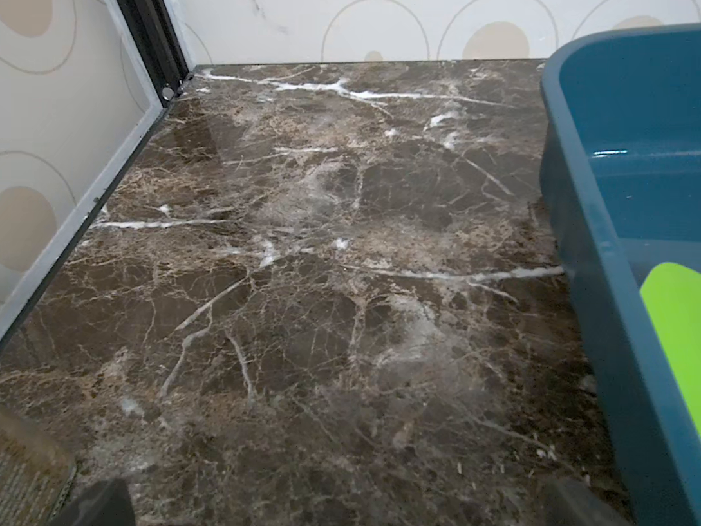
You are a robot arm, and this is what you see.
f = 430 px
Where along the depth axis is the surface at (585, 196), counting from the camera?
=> ~15.6 centimetres.
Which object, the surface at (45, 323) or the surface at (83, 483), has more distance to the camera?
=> The surface at (45, 323).
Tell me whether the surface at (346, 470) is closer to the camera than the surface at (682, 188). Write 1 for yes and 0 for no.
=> 1
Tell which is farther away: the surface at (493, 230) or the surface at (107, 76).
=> The surface at (107, 76).
